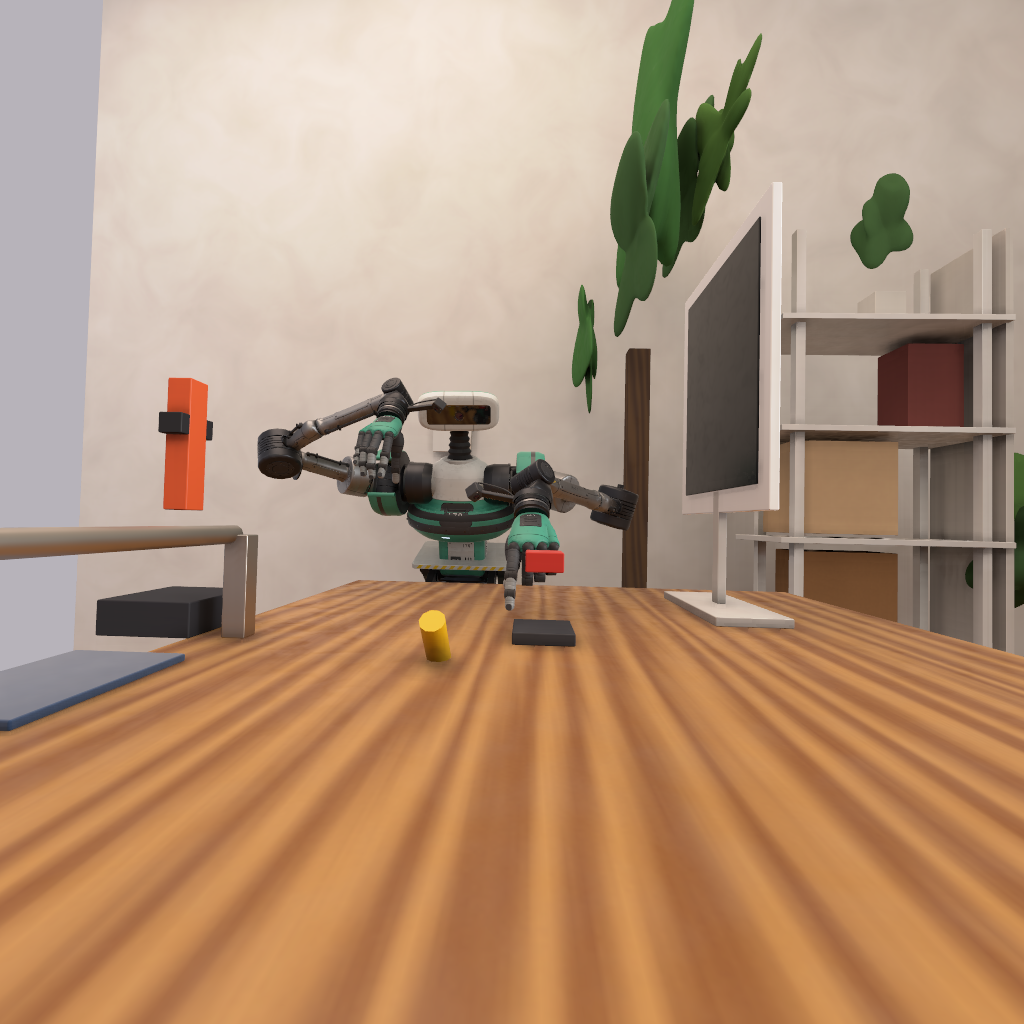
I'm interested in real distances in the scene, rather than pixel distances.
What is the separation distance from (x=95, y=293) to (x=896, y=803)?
3.545 metres

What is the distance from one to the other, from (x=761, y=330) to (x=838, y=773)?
611 millimetres

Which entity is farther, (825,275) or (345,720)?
(825,275)

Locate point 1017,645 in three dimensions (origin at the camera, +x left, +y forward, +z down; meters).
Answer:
(-2.504, 2.202, 0.661)

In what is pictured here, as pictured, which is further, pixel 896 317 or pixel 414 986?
pixel 896 317

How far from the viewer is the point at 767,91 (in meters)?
2.308

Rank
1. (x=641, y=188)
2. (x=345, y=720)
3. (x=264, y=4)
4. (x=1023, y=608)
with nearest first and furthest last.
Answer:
(x=345, y=720)
(x=641, y=188)
(x=1023, y=608)
(x=264, y=4)

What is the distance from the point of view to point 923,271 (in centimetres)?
161.6

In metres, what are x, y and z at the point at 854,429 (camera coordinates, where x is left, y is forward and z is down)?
(-1.057, 1.371, -0.255)

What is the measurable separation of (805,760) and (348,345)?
2539 mm

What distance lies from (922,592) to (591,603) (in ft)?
4.943

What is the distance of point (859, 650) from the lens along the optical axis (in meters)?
0.570

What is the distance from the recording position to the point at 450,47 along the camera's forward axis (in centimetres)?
237.1

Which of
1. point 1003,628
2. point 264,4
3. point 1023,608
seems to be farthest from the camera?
point 264,4

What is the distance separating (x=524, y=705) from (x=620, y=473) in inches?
79.64

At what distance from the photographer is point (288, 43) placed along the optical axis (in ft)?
7.882

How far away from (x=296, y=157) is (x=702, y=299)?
8.532ft

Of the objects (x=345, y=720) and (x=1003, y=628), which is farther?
(x=1003, y=628)

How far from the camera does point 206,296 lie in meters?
2.385

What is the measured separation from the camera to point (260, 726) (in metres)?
0.326

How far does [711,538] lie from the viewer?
7.429 feet

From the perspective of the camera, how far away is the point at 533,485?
0.738m

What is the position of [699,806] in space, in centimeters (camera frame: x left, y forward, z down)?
(-10.3, 24.5, 16.2)
